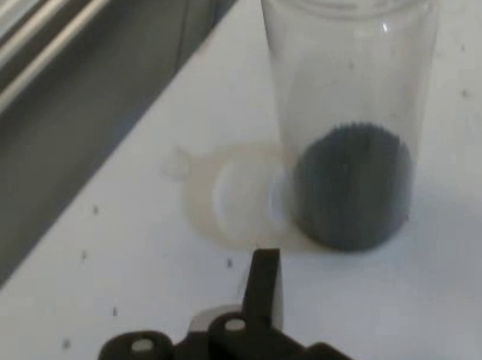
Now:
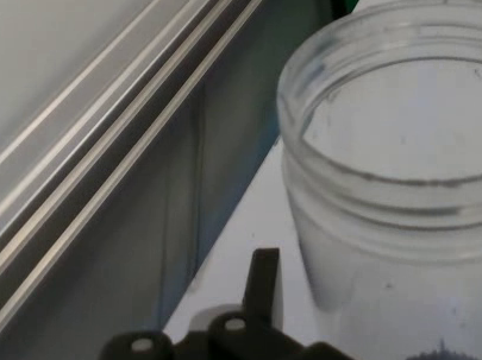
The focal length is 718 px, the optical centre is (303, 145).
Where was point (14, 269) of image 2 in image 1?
[65, 12]
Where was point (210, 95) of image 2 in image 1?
out of view
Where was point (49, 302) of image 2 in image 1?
[85, 47]
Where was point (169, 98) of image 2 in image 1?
out of view
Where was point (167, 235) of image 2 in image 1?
[188, 10]
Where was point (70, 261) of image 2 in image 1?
[105, 17]
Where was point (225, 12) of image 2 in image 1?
out of view
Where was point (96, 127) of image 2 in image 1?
out of view
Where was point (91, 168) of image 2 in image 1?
out of view
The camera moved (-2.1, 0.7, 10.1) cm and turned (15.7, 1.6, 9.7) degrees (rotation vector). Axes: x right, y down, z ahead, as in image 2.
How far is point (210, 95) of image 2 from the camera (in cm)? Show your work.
In image 1: out of view, so can't triangulate
Estimated depth ≈ 75.1 cm
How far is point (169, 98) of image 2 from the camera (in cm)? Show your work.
In image 1: out of view, so can't triangulate
Estimated depth ≈ 53.4 cm
